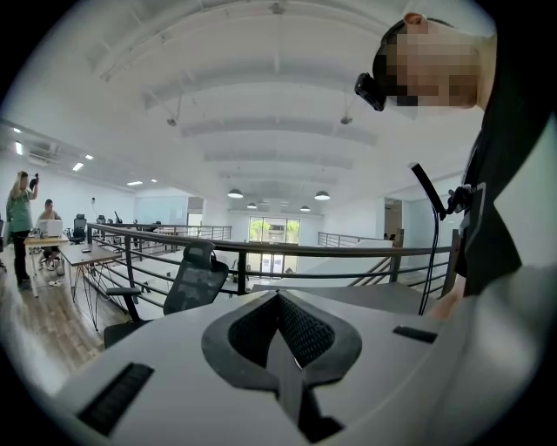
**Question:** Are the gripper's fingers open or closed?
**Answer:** They look closed at the tips

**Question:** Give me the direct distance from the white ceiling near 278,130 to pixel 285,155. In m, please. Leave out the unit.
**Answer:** 1.52

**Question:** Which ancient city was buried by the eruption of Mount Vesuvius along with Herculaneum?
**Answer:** Pompeii

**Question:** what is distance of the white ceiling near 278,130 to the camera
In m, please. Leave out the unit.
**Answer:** 3.08

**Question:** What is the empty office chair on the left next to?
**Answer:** A dark metal railing

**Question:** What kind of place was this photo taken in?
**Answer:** It was taken in a bright, open office with an upper level.

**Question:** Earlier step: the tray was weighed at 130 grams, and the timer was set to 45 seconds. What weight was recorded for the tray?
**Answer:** 130 grams

